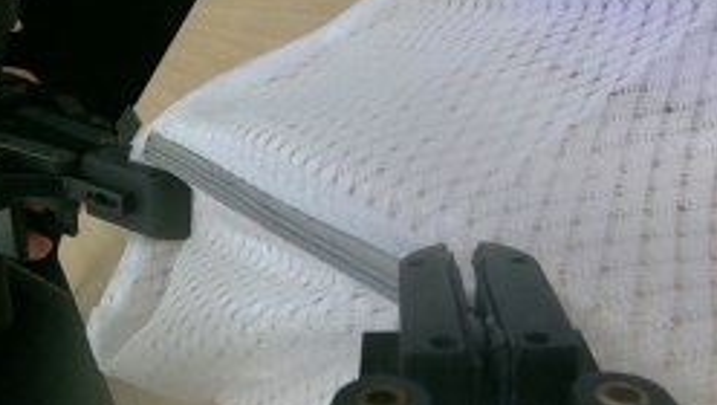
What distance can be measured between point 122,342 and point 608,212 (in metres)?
0.155

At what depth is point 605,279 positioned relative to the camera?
0.116 metres

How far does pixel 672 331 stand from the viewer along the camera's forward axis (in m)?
0.105

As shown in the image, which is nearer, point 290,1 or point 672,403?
point 672,403

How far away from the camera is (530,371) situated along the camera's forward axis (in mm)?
72

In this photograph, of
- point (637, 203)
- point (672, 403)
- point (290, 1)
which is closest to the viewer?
point (672, 403)

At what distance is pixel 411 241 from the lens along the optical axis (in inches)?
5.06

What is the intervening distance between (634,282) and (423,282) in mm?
48

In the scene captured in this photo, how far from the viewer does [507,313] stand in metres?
0.080

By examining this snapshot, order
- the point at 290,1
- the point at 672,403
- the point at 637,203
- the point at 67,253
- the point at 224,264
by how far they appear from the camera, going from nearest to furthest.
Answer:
the point at 672,403, the point at 637,203, the point at 224,264, the point at 290,1, the point at 67,253

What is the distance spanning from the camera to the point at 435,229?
12.7 centimetres

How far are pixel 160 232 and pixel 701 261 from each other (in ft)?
0.507

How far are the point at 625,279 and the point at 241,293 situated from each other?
0.378 feet

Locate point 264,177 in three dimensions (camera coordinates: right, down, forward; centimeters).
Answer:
(-2.4, -0.6, 16.9)

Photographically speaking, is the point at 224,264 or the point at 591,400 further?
the point at 224,264

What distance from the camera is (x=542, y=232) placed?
128 millimetres

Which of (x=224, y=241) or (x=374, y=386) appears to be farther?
(x=224, y=241)

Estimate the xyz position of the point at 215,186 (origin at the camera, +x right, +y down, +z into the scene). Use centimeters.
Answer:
(-4.0, -0.4, 18.2)

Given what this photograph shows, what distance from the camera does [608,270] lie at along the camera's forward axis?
118mm

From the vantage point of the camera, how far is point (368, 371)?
8.3 cm

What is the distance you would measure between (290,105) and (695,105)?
110mm

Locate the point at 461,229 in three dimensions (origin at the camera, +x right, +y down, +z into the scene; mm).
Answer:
(21, 6, 129)

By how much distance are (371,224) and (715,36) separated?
9.6cm
